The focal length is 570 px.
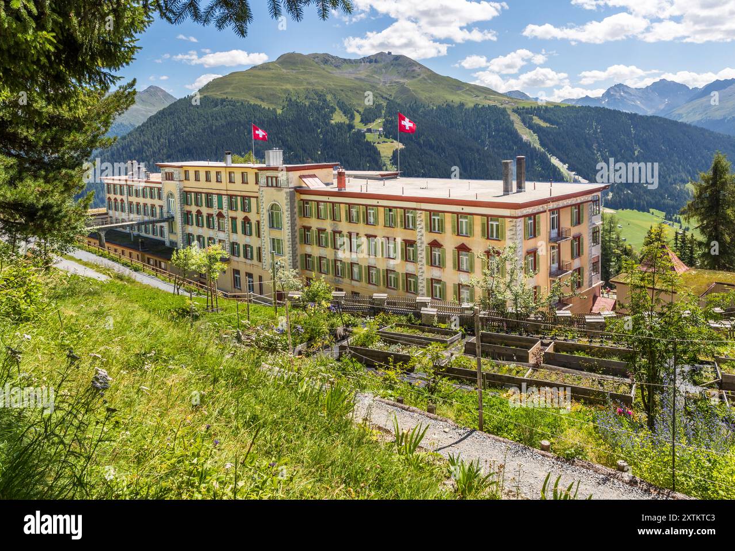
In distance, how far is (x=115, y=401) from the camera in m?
6.64

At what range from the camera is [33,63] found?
6.07 m

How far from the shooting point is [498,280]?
34.9 m

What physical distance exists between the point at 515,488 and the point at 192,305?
11.1m

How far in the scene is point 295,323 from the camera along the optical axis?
88.4 ft

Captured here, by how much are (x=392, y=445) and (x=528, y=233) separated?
103 feet

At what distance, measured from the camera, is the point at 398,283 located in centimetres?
4596

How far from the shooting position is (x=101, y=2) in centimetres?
632

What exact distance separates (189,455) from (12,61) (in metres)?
4.24

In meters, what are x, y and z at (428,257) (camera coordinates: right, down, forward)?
(4.60, -1.34, 43.48)

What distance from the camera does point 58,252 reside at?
2550 centimetres

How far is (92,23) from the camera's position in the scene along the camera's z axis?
6300mm

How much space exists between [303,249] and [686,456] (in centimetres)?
4490

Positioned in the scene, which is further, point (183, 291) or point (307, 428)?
point (183, 291)

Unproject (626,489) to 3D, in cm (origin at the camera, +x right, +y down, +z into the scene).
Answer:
(493, 407, 1088)

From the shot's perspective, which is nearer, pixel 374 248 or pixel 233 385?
pixel 233 385

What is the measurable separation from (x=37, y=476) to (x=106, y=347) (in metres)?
4.00

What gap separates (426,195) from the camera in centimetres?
4386

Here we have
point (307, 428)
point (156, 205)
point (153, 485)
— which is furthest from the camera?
point (156, 205)

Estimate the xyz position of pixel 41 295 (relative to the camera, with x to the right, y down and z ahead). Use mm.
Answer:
(-6319, 385, 11116)

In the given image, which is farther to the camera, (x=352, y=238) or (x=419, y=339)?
(x=352, y=238)

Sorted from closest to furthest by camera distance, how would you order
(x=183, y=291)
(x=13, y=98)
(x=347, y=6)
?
1. (x=347, y=6)
2. (x=13, y=98)
3. (x=183, y=291)

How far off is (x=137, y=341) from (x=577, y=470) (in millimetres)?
9036
